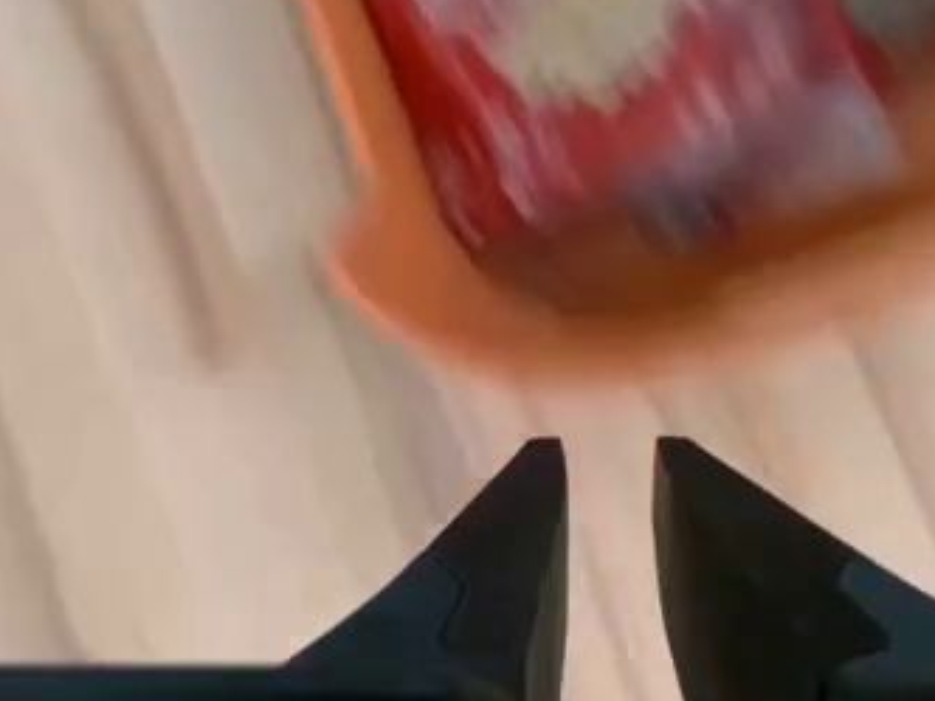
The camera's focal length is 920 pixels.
> Which image half, right or left, should the arm drop a lid in so it shares a side with the part of the red popcorn bag near (609, 23)?
Options: right | left
right
> If the red popcorn bag near (609, 23) were dragged vertically to the bottom of the photo, would the bottom-right quarter contain it?
Options: no | yes
yes
